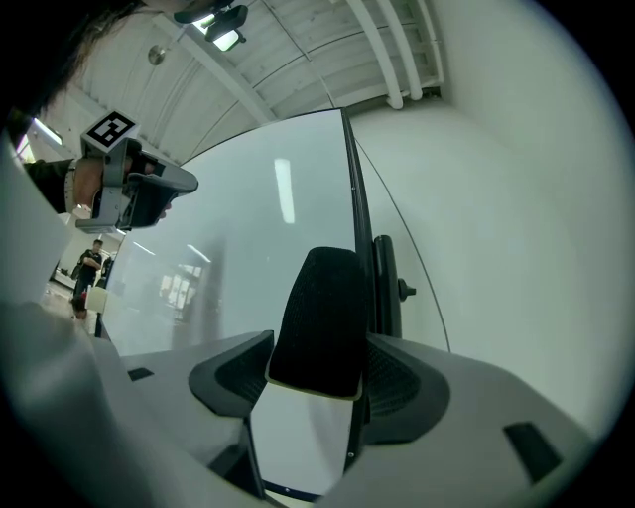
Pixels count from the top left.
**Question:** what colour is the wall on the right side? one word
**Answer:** White

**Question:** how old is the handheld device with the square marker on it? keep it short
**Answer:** can't tell from the photo

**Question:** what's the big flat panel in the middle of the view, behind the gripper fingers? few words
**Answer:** a whiteboard

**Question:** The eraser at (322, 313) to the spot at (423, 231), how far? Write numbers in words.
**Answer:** Fifty-one centimetres

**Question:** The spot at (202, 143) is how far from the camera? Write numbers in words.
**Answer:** One hundred forty-four centimetres

